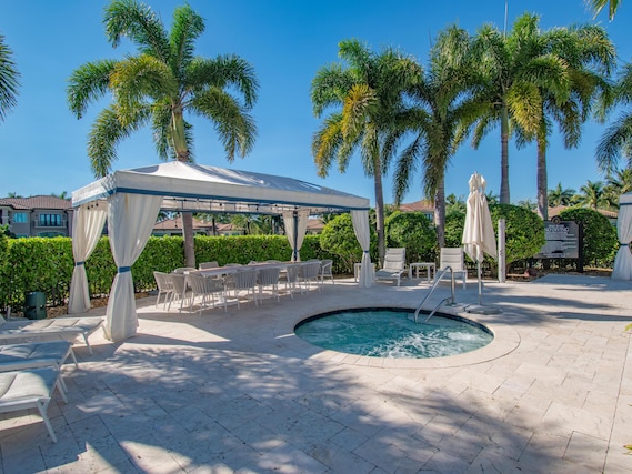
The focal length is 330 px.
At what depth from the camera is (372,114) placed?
11.5 metres

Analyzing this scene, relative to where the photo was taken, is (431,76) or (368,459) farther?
(431,76)

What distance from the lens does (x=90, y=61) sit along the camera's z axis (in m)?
9.61

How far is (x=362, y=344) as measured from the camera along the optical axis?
5.65 meters

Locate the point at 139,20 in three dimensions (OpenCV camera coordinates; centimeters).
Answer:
(-532, -652, 1003)

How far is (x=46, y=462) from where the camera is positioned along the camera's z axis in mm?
2475

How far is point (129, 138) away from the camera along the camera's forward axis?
1095cm

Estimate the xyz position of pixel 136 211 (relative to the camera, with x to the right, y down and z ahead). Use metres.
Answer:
(-3.13, -0.44, 5.79)

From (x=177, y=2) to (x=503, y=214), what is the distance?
13.0 metres

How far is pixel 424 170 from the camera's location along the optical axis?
12.4m

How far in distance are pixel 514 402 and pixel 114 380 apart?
4360mm

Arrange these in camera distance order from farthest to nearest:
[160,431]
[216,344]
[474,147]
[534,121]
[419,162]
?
[474,147] → [419,162] → [534,121] → [216,344] → [160,431]

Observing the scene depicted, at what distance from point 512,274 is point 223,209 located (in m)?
11.2

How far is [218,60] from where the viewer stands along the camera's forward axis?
35.1 feet

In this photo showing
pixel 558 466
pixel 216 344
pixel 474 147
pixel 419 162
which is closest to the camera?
pixel 558 466

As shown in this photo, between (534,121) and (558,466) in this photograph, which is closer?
(558,466)

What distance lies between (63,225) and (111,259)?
1547 inches

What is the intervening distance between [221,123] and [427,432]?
10.5 metres

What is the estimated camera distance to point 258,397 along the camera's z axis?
341 cm

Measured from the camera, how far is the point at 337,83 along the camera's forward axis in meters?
12.4

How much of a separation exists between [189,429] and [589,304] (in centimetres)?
841

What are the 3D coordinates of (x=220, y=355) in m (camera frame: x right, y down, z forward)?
(-1.36, 1.68, 4.72)

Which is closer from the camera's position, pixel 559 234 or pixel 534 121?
pixel 534 121
